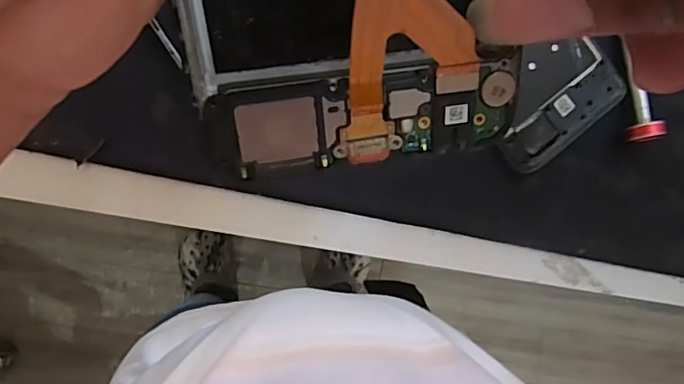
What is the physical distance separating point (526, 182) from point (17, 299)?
4.183ft

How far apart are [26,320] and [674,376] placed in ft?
5.449

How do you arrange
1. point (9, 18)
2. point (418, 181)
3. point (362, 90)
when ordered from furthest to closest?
point (418, 181)
point (362, 90)
point (9, 18)

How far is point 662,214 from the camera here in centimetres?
28.1

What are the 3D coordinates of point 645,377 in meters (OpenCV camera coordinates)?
(0.845, 0.516, 1.497)

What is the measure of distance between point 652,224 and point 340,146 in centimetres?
23.0

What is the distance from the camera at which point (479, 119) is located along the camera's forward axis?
12.2cm

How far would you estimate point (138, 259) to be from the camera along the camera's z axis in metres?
1.228

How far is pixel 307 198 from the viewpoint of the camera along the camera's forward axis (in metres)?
0.253

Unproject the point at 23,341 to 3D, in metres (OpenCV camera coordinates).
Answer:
(-0.712, 0.334, 1.201)

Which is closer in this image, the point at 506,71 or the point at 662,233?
the point at 506,71

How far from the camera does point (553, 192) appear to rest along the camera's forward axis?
0.270 meters

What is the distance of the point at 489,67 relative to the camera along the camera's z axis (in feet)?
0.383

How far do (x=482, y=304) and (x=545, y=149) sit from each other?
120.3cm

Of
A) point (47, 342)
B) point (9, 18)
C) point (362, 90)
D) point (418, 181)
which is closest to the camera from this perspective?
point (9, 18)

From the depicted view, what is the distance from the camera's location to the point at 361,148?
0.119m

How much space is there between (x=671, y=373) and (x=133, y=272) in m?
1.443

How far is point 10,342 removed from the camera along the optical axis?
1.205m

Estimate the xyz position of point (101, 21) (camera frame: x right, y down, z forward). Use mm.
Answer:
(-38, -27, 84)

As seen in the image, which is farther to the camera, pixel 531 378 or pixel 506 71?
pixel 531 378

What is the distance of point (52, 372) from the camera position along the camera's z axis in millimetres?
1192
